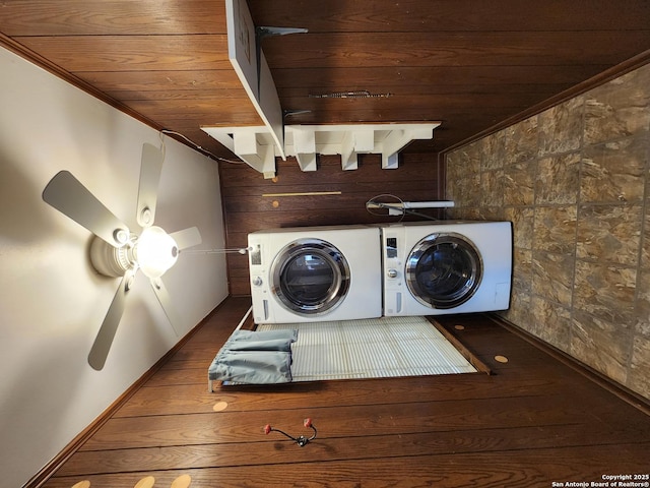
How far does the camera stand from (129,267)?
1093mm

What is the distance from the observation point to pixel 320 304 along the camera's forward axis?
1.72 m

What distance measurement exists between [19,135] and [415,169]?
2588mm

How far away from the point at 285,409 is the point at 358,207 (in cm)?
184

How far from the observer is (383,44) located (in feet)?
2.90

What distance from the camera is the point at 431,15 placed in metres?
0.78

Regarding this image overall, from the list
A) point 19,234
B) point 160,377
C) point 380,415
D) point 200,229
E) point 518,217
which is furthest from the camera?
point 200,229

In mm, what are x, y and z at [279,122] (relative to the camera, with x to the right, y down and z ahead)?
(-242, -649, 1336)

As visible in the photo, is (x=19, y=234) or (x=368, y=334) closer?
(x=19, y=234)

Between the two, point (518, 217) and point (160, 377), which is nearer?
point (160, 377)

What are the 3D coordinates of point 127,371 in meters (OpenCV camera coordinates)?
(-0.98, 0.63, 1.24)

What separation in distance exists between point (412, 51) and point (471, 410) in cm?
148

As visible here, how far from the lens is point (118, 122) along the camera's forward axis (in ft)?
4.17

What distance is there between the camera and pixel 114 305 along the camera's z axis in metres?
0.98

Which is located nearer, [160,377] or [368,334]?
[160,377]

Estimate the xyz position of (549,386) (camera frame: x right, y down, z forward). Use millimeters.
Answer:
(1084, 688, 1204)

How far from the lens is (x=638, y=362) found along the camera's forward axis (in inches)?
41.3

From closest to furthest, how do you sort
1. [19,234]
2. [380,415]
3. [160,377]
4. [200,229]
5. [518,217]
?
[19,234], [380,415], [160,377], [518,217], [200,229]

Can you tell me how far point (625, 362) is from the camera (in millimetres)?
1095

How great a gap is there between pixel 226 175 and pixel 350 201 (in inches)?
49.3

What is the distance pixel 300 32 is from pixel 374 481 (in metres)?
1.51

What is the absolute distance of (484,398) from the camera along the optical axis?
1.16 m

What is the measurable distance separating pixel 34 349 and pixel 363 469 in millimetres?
1202
